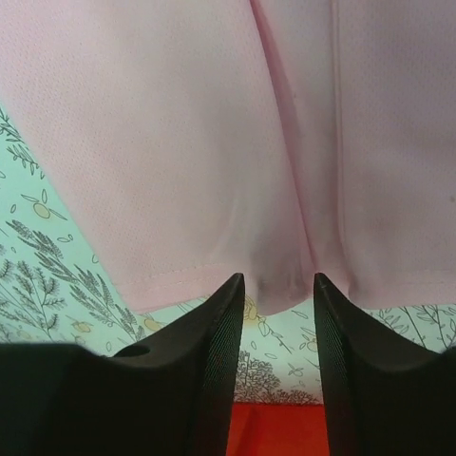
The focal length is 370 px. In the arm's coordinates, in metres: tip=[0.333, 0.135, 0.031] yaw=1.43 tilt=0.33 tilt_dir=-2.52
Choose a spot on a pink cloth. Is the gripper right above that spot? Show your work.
Pink cloth: at (389, 146)
Where the gripper would land: (284, 263)
Error right in the image ≈ 0.035 m
Error up in the image ≈ 0.055 m
Image right, in the arm's axes = (cos(yaw), sin(yaw)) = (cos(1.43), sin(1.43)) = (0.140, 0.990)
Image up, in the arm's axes = (-sin(yaw), cos(yaw)) = (-0.990, 0.140)
Move = error right × image right + error up × image up = 0.035 × (0.140, 0.990) + 0.055 × (-0.990, 0.140) = (-0.050, 0.042) m
New position = tip + move = (0.333, 0.135) + (-0.050, 0.042) = (0.283, 0.177) m
Length of the move = √((-0.050)² + 0.042²) = 0.065 m
Lined up (within 0.02 m)? 0.065 ≥ 0.02, so no
